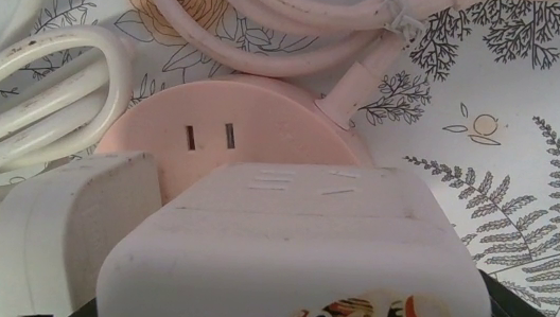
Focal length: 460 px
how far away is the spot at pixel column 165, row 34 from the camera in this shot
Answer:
approximately 0.164 metres
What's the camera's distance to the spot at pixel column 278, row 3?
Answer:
approximately 0.143 metres
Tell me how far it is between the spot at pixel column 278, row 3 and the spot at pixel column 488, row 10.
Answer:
approximately 0.067 metres
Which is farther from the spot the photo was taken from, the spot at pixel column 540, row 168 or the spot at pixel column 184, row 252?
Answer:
the spot at pixel column 540, row 168
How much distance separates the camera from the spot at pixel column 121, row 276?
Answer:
approximately 0.067 metres
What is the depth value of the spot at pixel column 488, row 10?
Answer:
approximately 0.141 metres
